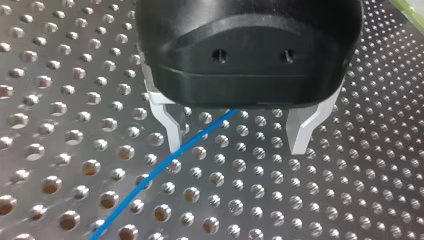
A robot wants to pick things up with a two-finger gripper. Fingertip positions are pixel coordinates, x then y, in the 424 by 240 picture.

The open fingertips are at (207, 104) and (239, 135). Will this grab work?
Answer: Yes

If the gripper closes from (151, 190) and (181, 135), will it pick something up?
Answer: No

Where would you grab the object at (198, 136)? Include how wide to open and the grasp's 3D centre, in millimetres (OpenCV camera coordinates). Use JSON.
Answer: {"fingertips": [[165, 132], [197, 169]], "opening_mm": 30, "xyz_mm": [-21, 13, 185]}

